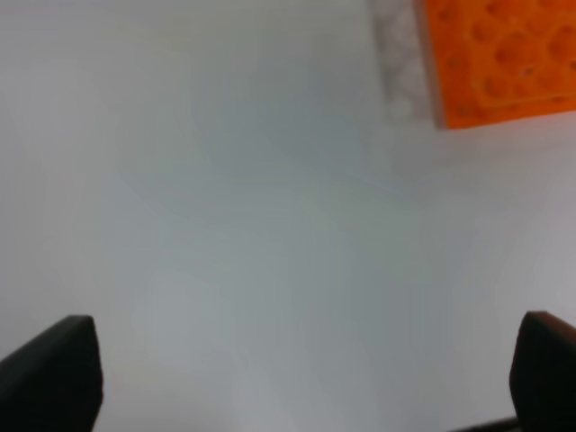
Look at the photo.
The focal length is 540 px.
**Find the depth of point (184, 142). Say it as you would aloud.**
Thirty-seven centimetres

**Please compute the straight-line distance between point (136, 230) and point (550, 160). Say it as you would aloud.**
Thirty centimetres

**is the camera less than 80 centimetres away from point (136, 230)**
Yes

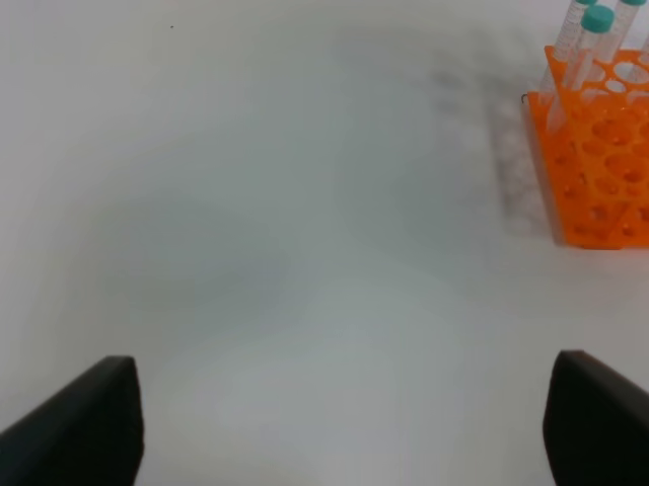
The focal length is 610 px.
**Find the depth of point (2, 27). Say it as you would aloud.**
Sixty-two centimetres

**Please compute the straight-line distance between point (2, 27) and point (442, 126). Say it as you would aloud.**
Forty-five centimetres

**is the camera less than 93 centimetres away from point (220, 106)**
Yes

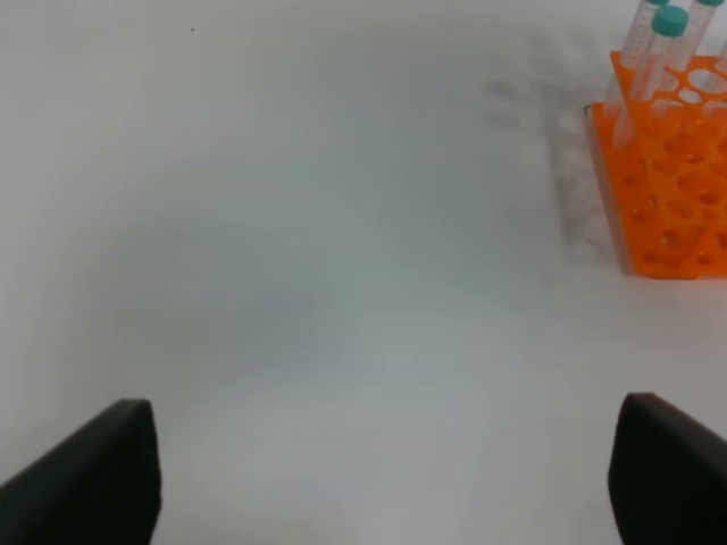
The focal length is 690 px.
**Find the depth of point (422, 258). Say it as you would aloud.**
Forty-nine centimetres

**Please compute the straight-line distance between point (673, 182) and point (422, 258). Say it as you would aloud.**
Seventeen centimetres

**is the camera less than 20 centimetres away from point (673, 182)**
No

